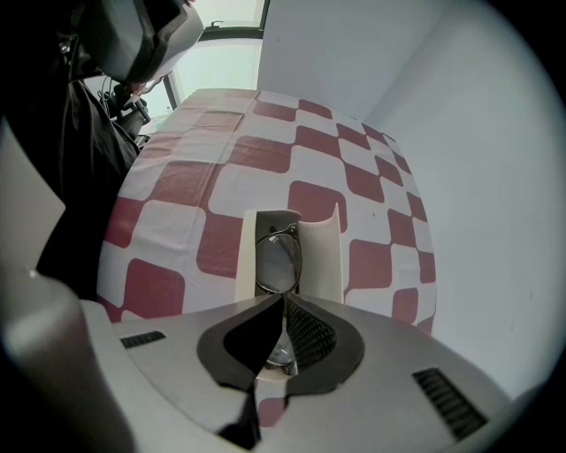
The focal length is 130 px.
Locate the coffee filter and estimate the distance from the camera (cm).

I can't find the coffee filter in this picture.

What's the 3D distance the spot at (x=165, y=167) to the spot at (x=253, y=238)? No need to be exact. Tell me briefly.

The Euclidean distance from the spot at (x=165, y=167) to the spot at (x=253, y=238) measures 17 cm.

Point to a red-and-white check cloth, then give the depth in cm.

(x=265, y=181), 17 cm

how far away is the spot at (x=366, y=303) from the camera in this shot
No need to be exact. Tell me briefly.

The estimated depth of the spot at (x=366, y=303) from the camera is 15 cm.

